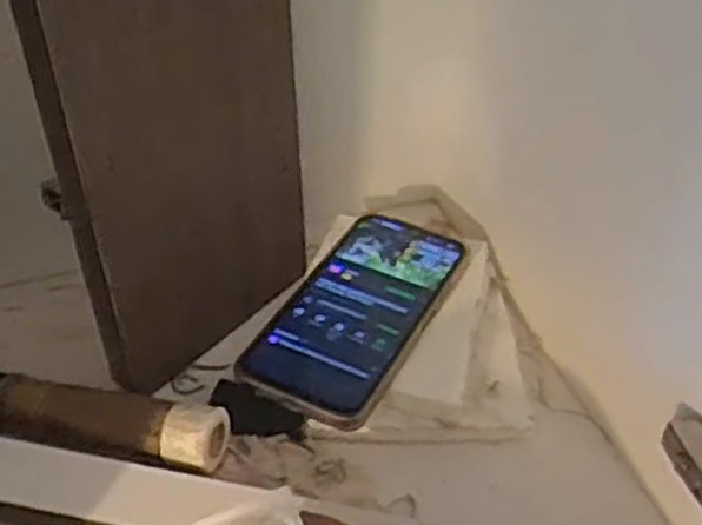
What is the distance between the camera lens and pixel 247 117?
49.3 cm

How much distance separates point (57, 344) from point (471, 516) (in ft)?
0.87

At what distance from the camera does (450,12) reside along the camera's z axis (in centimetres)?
59.2

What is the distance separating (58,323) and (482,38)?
0.33 metres

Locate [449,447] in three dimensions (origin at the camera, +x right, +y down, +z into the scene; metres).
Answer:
(0.054, 0.102, 0.487)

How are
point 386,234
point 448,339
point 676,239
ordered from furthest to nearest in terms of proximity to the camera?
point 386,234
point 448,339
point 676,239

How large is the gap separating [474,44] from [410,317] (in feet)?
0.64

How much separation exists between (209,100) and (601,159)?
0.732 ft

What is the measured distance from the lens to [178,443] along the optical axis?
447mm

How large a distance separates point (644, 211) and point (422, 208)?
0.22 meters

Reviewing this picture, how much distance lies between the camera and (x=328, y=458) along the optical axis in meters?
0.48

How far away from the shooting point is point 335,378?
0.48m

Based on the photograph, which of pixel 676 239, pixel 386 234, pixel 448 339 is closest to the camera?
pixel 676 239

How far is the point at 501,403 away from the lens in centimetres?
50.8

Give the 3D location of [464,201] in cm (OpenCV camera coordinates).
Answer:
(8.1, -4.3, 62.9)

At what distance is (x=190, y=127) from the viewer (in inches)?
18.40

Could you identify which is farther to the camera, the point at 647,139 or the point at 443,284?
the point at 443,284

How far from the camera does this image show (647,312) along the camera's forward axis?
0.50 metres

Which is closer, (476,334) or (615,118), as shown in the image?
(615,118)

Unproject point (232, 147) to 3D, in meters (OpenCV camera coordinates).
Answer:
(-0.066, -0.064, 0.495)

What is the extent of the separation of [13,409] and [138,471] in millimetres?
93

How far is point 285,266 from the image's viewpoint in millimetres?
569
